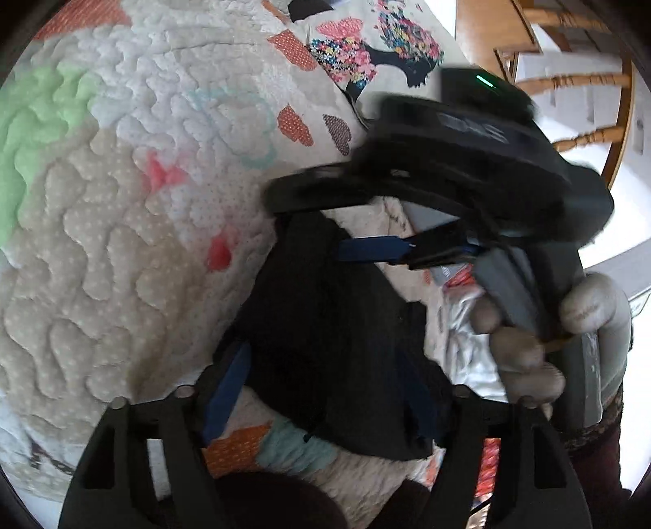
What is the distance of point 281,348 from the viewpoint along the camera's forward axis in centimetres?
13.0

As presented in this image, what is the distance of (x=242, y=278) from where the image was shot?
0.138 meters

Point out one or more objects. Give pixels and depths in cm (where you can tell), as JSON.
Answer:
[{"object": "quilted bedspread", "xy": [121, 203], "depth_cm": 8.1}, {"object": "black pants", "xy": [325, 333]}, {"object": "wooden chair", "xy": [570, 81]}, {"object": "floral pillow", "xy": [366, 53]}]

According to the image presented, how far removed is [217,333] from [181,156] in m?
0.100

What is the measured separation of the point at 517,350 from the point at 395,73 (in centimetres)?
47.4

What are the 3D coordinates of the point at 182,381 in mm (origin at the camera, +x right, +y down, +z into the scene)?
(-65, 50, 93)

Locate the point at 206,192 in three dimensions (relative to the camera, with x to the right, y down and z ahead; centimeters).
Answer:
(-6.8, -4.6, 12.7)

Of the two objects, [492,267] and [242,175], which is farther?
[242,175]

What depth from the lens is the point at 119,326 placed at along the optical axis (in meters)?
0.074

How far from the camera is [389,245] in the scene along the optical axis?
0.177 m

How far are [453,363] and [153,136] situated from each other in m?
0.811

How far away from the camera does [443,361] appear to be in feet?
2.118

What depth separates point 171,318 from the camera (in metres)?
0.096

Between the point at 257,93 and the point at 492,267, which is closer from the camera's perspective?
the point at 492,267

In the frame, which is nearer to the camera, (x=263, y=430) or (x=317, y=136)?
(x=263, y=430)

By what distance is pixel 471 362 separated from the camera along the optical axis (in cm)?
65.3

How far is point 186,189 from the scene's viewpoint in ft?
0.375

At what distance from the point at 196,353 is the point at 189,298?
1.04 inches
